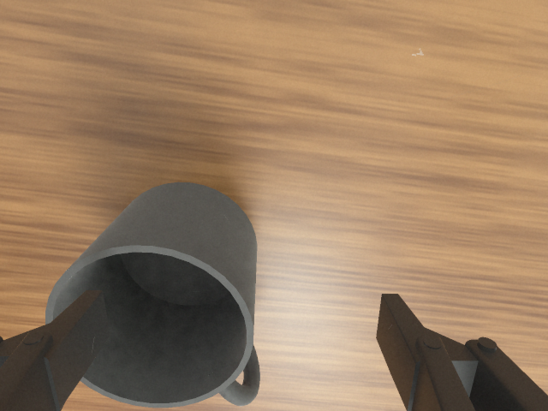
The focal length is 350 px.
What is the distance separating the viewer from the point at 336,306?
0.242 m

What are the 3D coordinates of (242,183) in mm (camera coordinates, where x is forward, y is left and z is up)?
(207, 18, 13)

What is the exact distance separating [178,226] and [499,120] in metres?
0.182

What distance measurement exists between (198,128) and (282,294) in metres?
0.120

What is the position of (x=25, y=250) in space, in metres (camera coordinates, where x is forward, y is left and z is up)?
(0.220, 0.155, -0.028)

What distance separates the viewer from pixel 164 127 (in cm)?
19.4

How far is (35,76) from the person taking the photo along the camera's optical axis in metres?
0.182

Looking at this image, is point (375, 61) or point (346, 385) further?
point (346, 385)

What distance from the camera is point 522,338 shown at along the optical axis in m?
0.257

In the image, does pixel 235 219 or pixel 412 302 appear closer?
pixel 235 219

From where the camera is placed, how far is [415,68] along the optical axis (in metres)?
0.185

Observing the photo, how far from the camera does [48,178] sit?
0.203 meters

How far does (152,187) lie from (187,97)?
5.6cm

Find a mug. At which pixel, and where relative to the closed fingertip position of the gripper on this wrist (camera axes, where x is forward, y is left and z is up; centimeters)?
(171, 299), offset (10.4, 5.6, -2.2)

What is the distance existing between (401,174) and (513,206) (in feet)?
0.247

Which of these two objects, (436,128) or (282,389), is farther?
(282,389)

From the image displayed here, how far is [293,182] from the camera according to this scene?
20.7cm

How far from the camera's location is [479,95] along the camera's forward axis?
0.627ft
